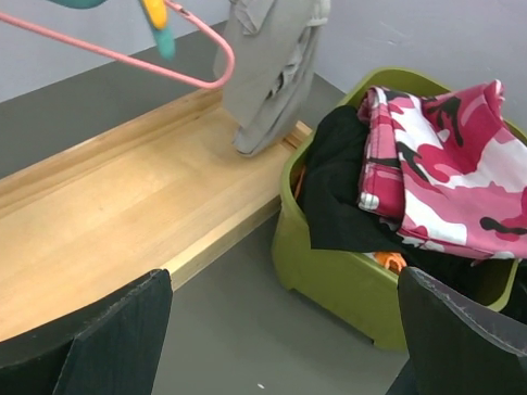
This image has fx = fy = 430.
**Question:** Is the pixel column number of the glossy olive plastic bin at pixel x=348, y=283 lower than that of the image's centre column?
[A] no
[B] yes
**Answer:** [A] no

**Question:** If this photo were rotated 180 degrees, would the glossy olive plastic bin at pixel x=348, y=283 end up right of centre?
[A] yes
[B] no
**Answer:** [B] no

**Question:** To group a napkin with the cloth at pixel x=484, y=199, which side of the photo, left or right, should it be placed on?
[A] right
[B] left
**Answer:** [A] right

